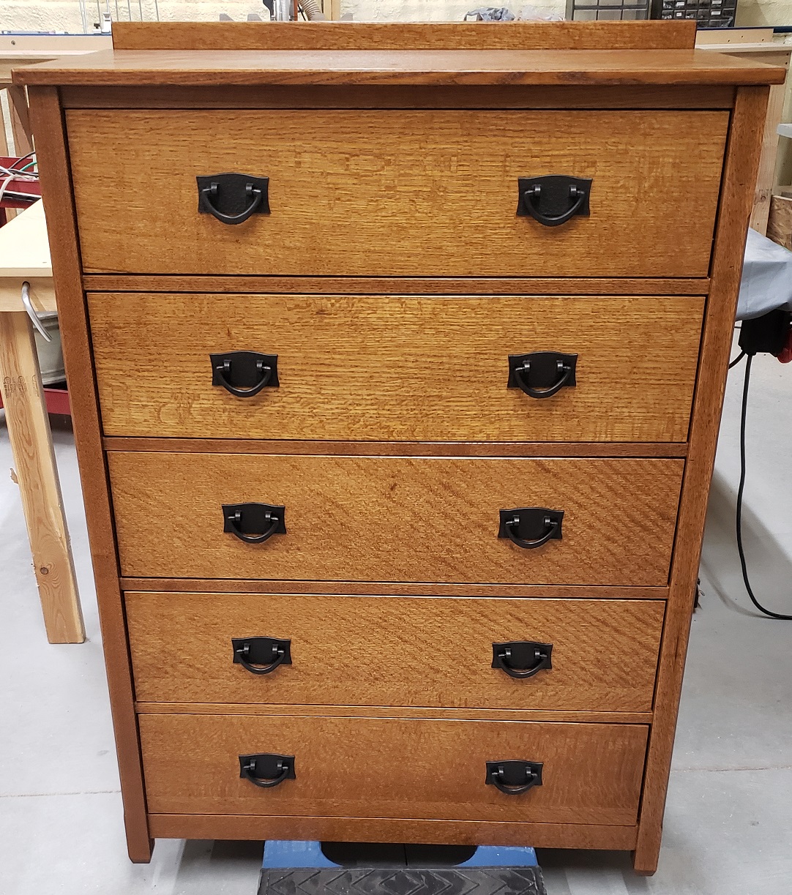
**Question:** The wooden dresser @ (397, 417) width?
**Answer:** 0.92 metres

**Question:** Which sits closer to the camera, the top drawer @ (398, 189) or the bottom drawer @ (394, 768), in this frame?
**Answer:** the top drawer

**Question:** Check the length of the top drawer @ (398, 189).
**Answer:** 0.86 metres

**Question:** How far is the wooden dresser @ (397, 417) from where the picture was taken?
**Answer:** 1.98 metres

